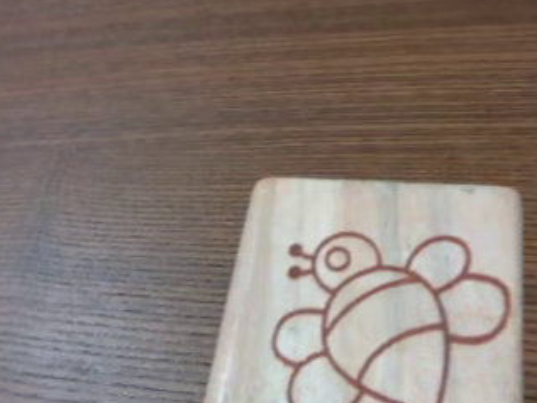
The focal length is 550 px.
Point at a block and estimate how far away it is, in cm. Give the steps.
Location: (366, 383)
Endpoints: (221, 332), (520, 344)
Size in the image = √((520 − 221)² + (344 − 332)²) = 299 px
Actual size ≈ 3.1 cm
Distance = focal length × actual size ÷ size in the image = 550 × 3.1 ÷ 299 = 5.7 cm
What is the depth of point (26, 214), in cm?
18.7
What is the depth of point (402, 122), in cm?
17.6
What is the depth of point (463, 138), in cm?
16.9
